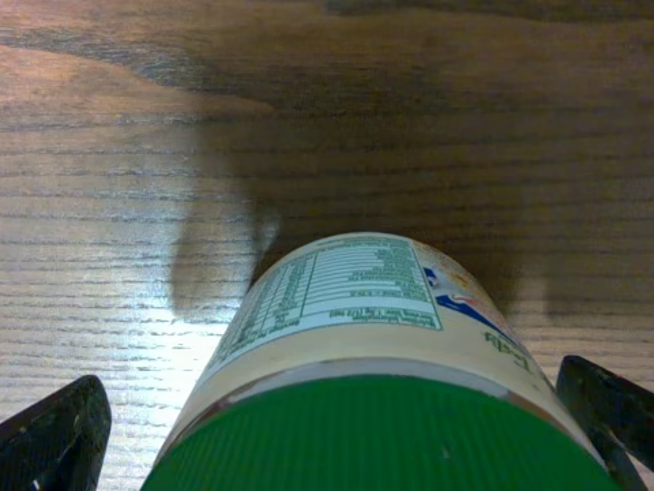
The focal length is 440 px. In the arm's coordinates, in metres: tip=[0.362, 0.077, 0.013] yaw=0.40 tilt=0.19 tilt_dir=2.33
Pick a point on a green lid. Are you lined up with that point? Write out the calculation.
Green lid: at (371, 431)
Where the gripper would land: (326, 351)
Gap right in the image ≈ 0.009 m
Gap up in the image ≈ 0.023 m, ignoring height (the point only appears below the landing spot because of the viewpoint)
Image right, in the arm's axes = (cos(yaw), sin(yaw)) = (cos(0.40), sin(0.40)) = (0.921, 0.389)
Image up, in the arm's axes = (-sin(yaw), cos(yaw)) = (-0.389, 0.921)
Move = gap right × image right + gap up × image up = 0.009 × (0.921, 0.389) + 0.023 × (-0.389, 0.921) = (-0.001, 0.025) m
Goal = tip + move = (0.362, 0.077) + (-0.001, 0.025) = (0.361, 0.102) m
Length of the move = √((-0.001)² + 0.025²) = 0.025 m
Lined up (within 0.02 m)? 0.025 ≥ 0.02, so no
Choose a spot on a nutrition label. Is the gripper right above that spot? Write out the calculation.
Nutrition label: at (353, 281)
Where the gripper would land: (326, 351)
Gap right in the image ≈ 0.006 m
Gap up in the image ≈ 0.030 m
Image right, in the arm's axes = (cos(yaw), sin(yaw)) = (cos(0.40), sin(0.40)) = (0.921, 0.389)
Image up, in the arm's axes = (-sin(yaw), cos(yaw)) = (-0.389, 0.921)
Move = gap right × image right + gap up × image up = 0.006 × (0.921, 0.389) + 0.030 × (-0.389, 0.921) = (-0.006, 0.030) m
Goal = tip + move = (0.362, 0.077) + (-0.006, 0.030) = (0.356, 0.107) m
Length of the move = √((-0.006)² + 0.030²) = 0.031 m
Lined up (within 0.02 m)? 0.031 ≥ 0.02, so no
